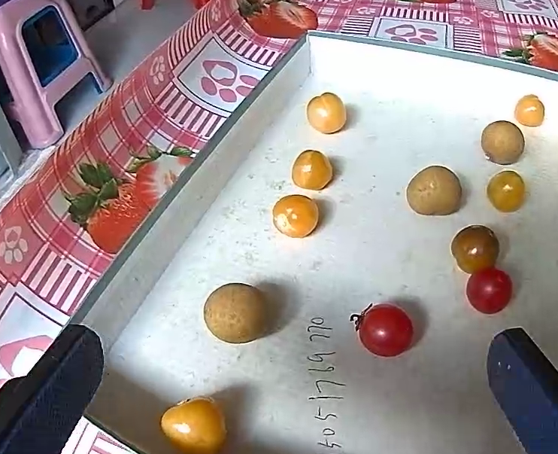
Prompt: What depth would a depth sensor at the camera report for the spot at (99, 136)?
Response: 0.247 m

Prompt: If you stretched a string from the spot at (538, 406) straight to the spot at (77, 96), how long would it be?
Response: 1.640 m

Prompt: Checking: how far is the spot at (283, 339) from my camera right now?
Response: 0.197 m

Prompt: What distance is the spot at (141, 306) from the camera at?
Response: 0.218 m

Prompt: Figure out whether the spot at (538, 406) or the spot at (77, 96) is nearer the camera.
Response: the spot at (538, 406)

